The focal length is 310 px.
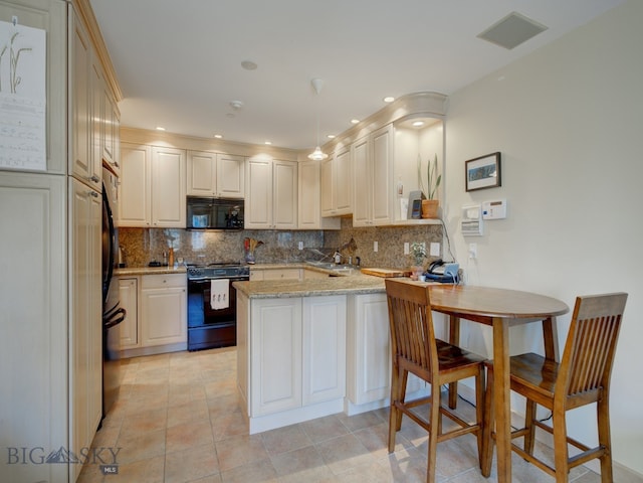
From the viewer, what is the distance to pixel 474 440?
6.63 feet

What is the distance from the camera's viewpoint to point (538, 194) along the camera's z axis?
208 centimetres

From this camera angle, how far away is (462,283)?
2.60 m

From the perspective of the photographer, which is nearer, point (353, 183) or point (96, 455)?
point (96, 455)

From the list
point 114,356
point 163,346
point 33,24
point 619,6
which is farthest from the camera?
point 163,346

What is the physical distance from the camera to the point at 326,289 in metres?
2.12

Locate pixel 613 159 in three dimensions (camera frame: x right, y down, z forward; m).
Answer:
(1.61, -0.45, 1.71)

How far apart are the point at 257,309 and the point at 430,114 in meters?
2.20

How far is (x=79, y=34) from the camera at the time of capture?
1586 mm

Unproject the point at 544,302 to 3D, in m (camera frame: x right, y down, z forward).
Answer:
(1.25, 0.34, 1.75)

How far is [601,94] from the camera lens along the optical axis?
1760mm

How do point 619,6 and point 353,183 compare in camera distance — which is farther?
point 353,183

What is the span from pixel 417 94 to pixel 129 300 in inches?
139

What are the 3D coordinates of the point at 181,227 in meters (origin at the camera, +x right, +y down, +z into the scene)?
(-1.76, -0.17, 3.92)

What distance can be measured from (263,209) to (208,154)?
3.27ft

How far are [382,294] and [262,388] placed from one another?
1037mm

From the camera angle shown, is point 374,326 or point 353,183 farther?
point 353,183

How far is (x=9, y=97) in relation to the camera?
132cm

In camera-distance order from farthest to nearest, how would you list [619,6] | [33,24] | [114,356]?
[114,356] → [619,6] → [33,24]

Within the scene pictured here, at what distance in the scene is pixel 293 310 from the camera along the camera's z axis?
2123 millimetres

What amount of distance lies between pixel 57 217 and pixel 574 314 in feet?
7.55

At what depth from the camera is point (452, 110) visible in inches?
107

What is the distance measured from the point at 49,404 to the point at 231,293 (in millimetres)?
2379
